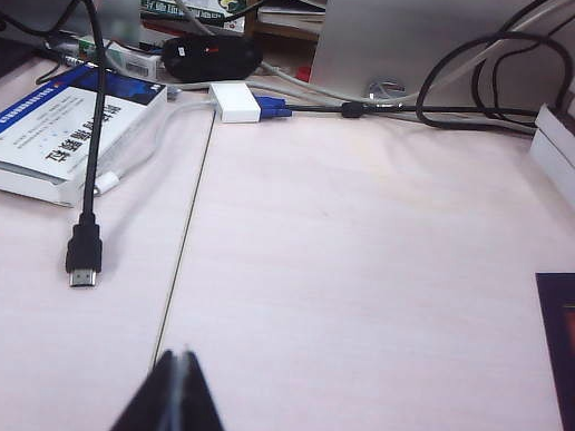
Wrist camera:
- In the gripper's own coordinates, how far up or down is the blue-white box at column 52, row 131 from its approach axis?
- Down 3.6in.
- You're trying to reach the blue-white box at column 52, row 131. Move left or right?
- Left.
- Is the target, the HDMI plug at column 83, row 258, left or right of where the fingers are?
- Left.
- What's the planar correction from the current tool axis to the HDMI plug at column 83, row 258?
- Left 3.1in, down 4.6in.
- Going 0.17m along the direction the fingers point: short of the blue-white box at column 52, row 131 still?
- Yes.
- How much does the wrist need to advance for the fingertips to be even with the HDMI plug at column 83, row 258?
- 6.8in.
